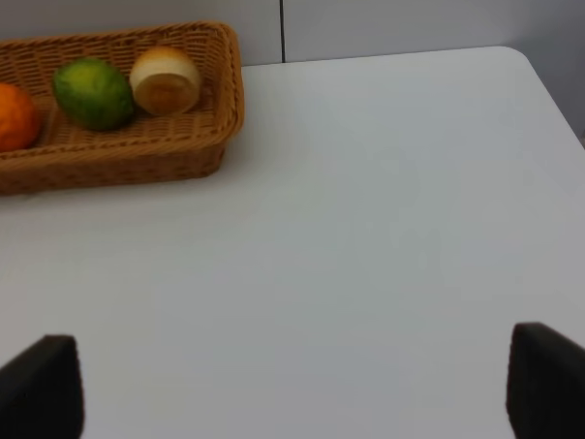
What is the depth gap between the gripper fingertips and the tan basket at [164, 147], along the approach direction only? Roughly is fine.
Roughly 372 millimeters.
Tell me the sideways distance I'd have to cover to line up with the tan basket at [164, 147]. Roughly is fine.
Roughly 95 millimeters left.
